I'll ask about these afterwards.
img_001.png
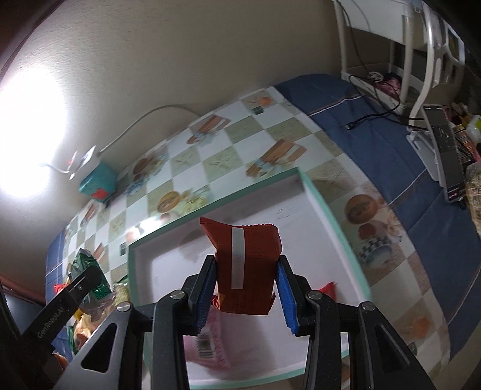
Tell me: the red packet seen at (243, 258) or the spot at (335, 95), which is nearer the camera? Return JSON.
{"estimate": "red packet seen at (243, 258)"}

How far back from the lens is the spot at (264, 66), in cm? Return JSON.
{"estimate_cm": 34.3}

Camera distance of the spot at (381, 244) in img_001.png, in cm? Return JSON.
{"estimate_cm": 18.0}

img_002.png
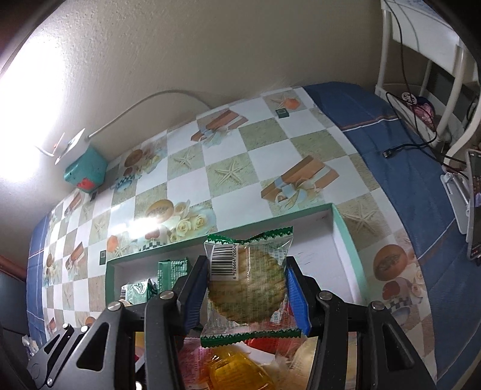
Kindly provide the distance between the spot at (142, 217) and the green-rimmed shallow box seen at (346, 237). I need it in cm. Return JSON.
{"estimate_cm": 26.6}

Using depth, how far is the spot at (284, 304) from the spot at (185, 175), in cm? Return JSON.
{"estimate_cm": 22.7}

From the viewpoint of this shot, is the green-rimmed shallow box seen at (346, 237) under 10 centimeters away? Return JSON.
{"estimate": false}

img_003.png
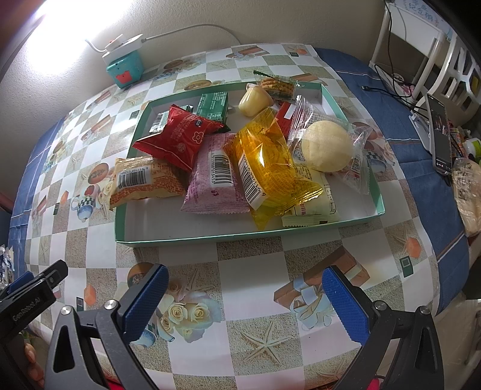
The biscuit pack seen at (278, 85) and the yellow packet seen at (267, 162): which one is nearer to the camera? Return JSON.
{"estimate": "yellow packet"}

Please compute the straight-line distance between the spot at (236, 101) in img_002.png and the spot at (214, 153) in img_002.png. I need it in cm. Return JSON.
{"estimate_cm": 13.6}

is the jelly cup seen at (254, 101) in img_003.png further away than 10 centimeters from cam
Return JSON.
{"estimate": true}

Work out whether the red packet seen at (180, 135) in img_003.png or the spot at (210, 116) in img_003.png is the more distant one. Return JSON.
{"estimate": "spot at (210, 116) in img_003.png"}

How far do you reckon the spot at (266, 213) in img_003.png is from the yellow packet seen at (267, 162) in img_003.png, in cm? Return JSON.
{"estimate_cm": 4.5}

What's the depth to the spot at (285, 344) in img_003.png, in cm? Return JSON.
{"estimate_cm": 13.7}

